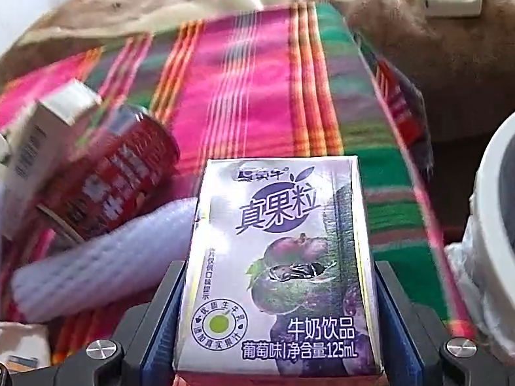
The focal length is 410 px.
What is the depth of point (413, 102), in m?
0.492
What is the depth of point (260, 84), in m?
0.313
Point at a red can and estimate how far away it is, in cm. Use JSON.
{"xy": [129, 155], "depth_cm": 21.4}
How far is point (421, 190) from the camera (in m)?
0.210
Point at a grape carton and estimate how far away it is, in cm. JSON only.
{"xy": [279, 317], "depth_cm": 9.1}
